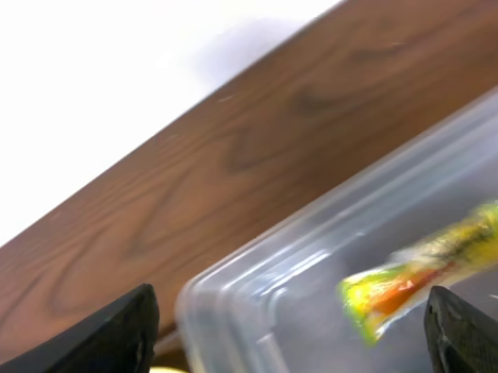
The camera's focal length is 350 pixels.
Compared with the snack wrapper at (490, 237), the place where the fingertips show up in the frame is lower.
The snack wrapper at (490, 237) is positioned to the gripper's right.
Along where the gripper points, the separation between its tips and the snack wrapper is 14.2 cm.
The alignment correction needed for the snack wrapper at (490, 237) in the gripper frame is 14.7 cm to the right and 6.4 cm down.
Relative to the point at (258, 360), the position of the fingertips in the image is higher.
